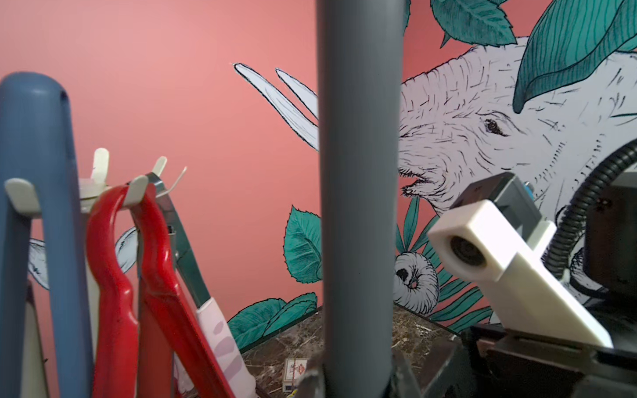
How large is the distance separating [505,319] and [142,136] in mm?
544

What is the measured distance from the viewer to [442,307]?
0.79 meters

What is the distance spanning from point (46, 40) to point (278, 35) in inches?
14.45

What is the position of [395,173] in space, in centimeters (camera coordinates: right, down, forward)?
(1.8, -0.5, 6.5)

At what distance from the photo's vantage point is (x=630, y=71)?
0.46 metres

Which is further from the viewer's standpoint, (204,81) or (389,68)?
(204,81)

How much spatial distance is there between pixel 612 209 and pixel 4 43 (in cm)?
62.0

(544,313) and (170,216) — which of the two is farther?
(170,216)

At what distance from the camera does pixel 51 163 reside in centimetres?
11.3

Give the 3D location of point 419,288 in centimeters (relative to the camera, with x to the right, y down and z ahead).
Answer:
(30.3, 24.7, 84.5)

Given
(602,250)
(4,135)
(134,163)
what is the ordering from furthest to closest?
(134,163) → (602,250) → (4,135)

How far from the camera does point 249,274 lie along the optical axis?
680 mm

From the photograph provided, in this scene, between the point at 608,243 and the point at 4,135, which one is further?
the point at 608,243

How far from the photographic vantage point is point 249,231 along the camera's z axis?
664 mm

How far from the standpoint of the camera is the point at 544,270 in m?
0.12

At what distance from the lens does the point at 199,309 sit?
0.667ft

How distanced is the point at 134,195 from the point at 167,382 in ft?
0.31

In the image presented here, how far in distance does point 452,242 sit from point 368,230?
0.09m

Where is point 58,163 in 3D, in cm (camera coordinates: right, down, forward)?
(-9.0, -1.2, 11.5)

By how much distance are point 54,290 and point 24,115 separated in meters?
0.06

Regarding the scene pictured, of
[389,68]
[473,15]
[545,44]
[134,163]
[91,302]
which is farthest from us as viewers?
[473,15]

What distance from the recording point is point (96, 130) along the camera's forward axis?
47.0cm

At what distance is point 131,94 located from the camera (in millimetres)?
491
